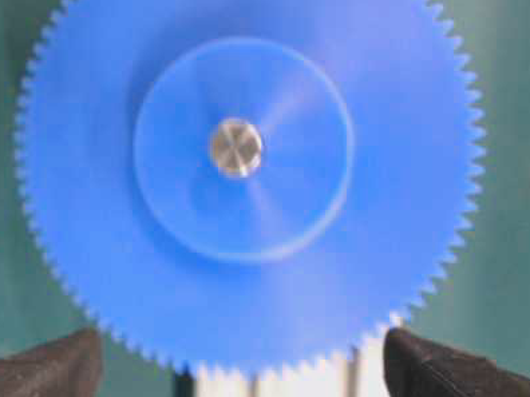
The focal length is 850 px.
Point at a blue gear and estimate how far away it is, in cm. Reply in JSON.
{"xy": [265, 270], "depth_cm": 21.0}
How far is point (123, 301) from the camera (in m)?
0.215
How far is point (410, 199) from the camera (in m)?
0.205
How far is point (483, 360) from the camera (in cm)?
13.8
